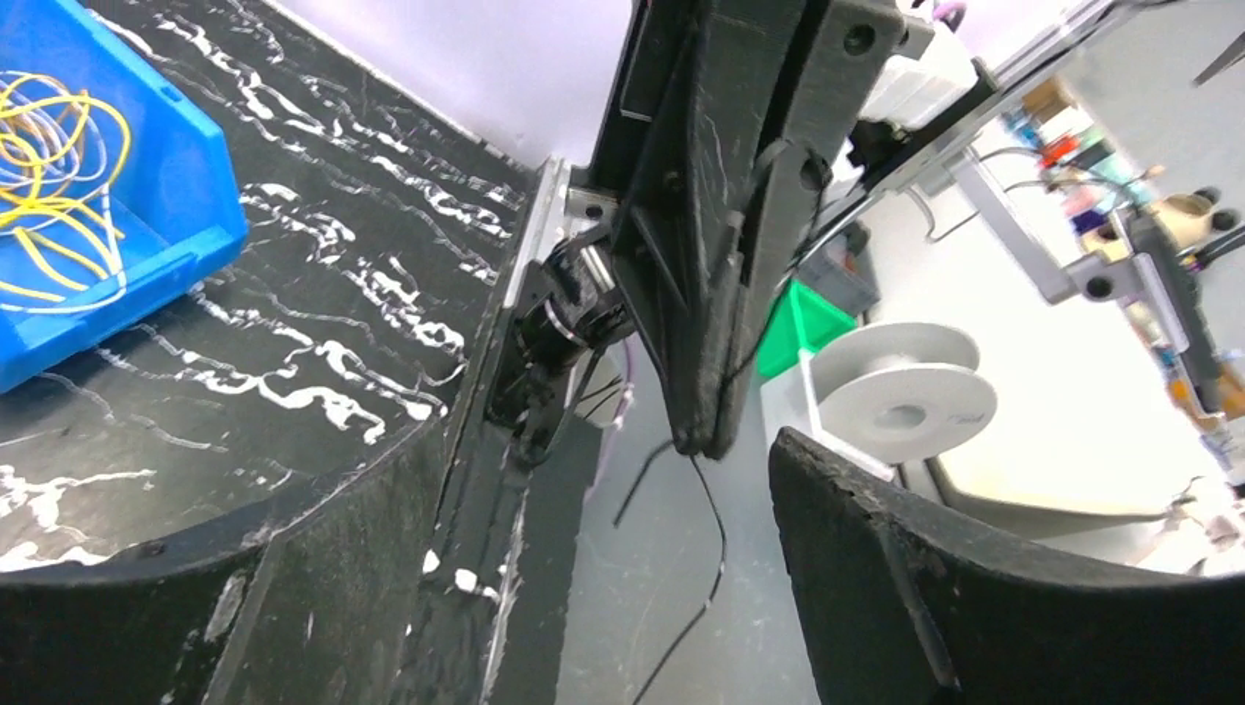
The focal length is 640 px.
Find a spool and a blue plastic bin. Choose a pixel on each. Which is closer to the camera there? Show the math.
Spool: at (905, 397), depth ≈ 69.0 cm
Blue plastic bin: at (179, 219), depth ≈ 41.0 cm
Comparison: 41.0 < 69.0
Answer: blue plastic bin
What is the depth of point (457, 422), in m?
0.506
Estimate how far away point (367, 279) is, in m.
0.520
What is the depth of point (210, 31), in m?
0.547
